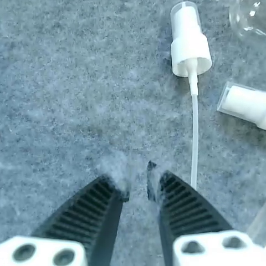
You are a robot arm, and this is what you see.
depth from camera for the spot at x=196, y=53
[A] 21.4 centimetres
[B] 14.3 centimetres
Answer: [B]
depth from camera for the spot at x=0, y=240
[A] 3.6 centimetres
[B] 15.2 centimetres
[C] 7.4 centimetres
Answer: [B]
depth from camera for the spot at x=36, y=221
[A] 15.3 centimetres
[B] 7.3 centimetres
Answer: [A]
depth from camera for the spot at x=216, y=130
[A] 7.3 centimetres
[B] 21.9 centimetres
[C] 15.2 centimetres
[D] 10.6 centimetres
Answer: [C]
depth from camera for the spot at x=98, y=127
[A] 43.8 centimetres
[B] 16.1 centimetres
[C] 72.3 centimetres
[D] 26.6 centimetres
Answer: [B]
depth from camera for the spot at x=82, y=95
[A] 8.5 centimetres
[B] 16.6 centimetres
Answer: [B]
